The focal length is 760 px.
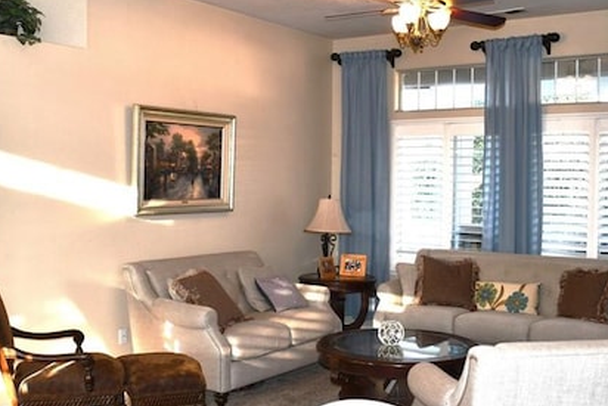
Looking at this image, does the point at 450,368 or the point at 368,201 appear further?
the point at 368,201

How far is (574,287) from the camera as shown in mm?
5724

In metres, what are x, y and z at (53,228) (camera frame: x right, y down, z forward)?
(-1.67, 0.17, 5.06)

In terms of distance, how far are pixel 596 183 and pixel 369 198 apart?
2.11 m

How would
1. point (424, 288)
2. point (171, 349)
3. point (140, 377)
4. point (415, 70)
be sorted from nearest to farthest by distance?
point (140, 377), point (171, 349), point (424, 288), point (415, 70)

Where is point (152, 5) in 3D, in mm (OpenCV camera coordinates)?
(-1142, -1492, 5713)

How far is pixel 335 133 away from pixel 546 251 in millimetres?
2439

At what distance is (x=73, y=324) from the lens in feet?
17.0

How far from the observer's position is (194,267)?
18.9ft

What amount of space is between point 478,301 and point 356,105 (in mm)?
2491

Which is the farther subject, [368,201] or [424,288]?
[368,201]

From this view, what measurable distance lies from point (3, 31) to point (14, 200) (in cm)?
106

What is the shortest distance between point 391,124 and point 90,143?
3270 mm

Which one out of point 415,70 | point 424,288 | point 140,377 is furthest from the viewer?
point 415,70

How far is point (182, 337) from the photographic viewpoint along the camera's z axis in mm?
5105

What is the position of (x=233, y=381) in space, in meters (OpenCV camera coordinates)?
(-0.46, 1.18, 5.02)

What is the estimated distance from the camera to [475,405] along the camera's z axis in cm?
282

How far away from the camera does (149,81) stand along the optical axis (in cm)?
571

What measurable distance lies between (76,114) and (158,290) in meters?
1.36

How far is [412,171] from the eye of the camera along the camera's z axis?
7420mm

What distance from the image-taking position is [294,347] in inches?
218

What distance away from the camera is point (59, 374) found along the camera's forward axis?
13.3ft

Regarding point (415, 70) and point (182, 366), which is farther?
point (415, 70)
